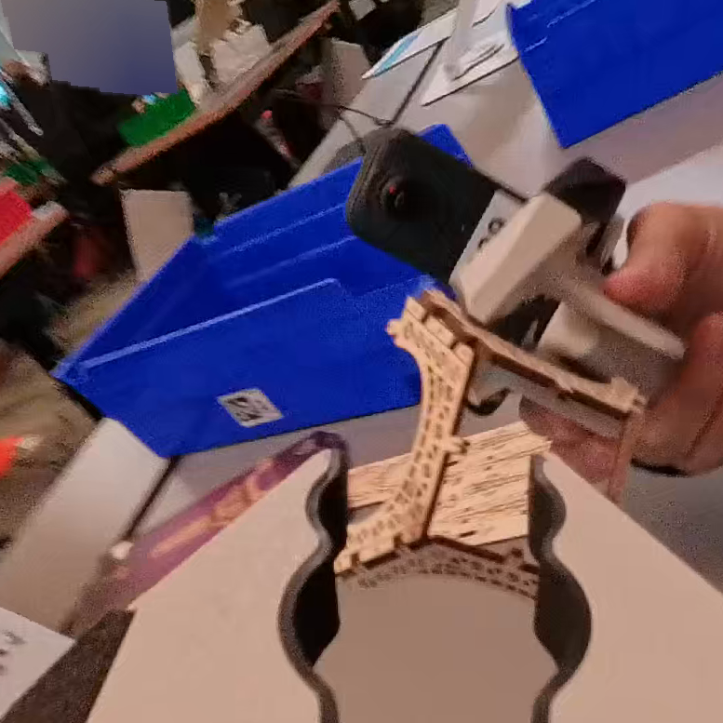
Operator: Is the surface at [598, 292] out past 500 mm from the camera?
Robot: No.
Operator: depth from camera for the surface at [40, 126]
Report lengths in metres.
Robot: Around 3.924 m.
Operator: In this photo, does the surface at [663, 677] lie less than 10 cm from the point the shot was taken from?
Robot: Yes.
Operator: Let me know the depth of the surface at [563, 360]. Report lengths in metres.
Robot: 0.260 m or so.
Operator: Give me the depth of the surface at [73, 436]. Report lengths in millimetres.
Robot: About 3198 mm from the camera.
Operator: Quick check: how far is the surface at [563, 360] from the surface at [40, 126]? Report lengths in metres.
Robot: Best guess: 4.066 m.
